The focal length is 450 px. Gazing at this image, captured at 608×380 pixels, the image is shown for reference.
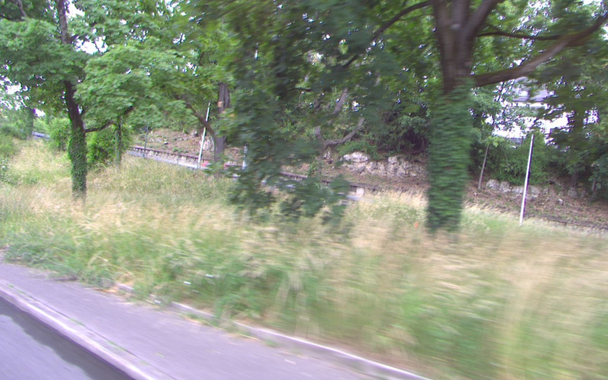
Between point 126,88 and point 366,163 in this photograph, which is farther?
point 366,163

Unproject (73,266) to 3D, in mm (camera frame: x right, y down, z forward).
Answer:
(-4036, 1318, 8198)

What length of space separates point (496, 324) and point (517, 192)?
39484 mm

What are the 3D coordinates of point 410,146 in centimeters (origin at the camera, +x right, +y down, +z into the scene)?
(1033, -402, 4302)

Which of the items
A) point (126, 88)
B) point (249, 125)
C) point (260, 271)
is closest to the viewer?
point (260, 271)

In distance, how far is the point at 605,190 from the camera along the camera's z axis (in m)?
38.9

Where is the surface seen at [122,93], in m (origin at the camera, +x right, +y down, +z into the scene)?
(-4.82, -2.45, 12.75)

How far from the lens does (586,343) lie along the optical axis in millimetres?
3617

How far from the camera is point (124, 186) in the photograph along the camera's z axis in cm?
2921

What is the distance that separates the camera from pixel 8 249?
9.52m

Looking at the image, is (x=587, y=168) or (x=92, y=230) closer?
(x=92, y=230)

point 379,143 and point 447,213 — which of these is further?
point 379,143

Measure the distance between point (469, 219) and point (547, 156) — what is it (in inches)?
998

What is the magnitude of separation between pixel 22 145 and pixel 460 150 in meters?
39.6

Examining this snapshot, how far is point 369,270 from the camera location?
17.5ft

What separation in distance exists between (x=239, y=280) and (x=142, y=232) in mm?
4061

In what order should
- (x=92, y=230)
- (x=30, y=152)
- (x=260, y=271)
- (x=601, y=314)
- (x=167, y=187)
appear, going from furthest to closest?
(x=30, y=152)
(x=167, y=187)
(x=92, y=230)
(x=260, y=271)
(x=601, y=314)

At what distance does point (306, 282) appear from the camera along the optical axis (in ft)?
18.0

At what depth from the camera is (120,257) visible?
7.81 meters

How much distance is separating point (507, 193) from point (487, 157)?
373 cm

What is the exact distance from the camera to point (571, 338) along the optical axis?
3587 millimetres

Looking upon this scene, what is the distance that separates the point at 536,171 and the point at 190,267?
130 ft

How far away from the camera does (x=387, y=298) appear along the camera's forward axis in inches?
184
